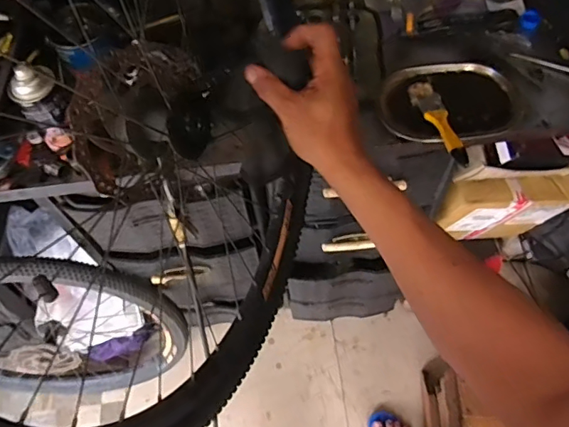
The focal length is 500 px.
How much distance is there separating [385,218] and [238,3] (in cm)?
63.5

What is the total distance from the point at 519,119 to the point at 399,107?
185 millimetres

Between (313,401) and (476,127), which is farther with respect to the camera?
(313,401)

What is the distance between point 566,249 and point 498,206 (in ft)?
1.03

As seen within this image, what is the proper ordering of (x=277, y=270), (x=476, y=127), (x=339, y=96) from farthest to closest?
(x=476, y=127)
(x=277, y=270)
(x=339, y=96)

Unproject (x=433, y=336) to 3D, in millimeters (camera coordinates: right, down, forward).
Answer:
(125, 101, 433)

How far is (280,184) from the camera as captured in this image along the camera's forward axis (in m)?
0.71

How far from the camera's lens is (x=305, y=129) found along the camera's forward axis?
0.43 m

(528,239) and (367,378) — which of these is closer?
(528,239)

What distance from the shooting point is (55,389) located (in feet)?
4.78

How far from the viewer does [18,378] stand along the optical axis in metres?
1.44

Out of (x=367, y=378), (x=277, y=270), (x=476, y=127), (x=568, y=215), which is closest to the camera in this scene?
(x=277, y=270)

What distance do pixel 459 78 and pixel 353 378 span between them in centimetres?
97.4

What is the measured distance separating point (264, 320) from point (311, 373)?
0.86 meters

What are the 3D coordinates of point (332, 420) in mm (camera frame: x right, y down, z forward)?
(128, 550, 1407)

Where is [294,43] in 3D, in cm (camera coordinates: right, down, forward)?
(0.9, -15.8, 45.0)

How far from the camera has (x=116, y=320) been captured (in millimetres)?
1292

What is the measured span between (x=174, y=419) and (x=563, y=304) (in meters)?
1.28

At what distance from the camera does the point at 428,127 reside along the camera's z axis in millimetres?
762

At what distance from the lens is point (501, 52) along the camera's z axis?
0.84m

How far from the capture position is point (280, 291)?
68.7cm

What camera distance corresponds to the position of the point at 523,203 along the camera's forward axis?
3.597 ft

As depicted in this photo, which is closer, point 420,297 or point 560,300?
point 420,297
